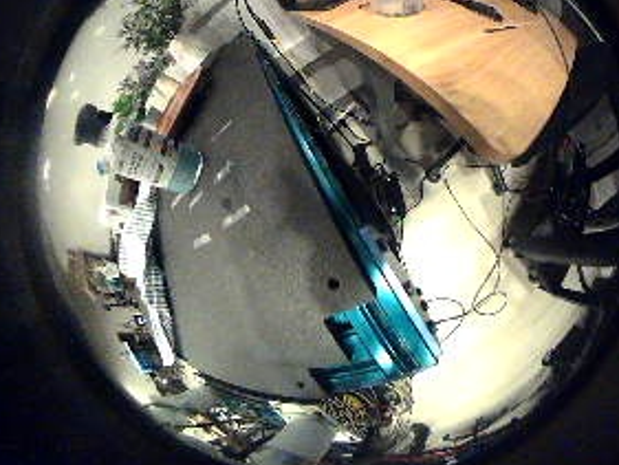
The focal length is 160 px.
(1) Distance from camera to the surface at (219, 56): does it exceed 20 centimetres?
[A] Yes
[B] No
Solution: [A] Yes
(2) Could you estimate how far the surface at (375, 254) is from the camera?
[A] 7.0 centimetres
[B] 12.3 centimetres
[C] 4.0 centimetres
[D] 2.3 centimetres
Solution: [B] 12.3 centimetres
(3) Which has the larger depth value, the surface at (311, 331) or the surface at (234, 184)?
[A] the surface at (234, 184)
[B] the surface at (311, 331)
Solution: [A] the surface at (234, 184)
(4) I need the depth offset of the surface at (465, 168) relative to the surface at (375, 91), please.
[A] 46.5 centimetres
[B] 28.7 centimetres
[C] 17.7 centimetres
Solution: [B] 28.7 centimetres
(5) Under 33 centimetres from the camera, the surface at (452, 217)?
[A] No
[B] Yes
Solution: [A] No
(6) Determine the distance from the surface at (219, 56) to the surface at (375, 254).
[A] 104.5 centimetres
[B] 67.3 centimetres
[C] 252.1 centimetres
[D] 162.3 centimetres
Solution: [B] 67.3 centimetres
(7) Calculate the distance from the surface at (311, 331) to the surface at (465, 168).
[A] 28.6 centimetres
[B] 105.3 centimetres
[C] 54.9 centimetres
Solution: [B] 105.3 centimetres
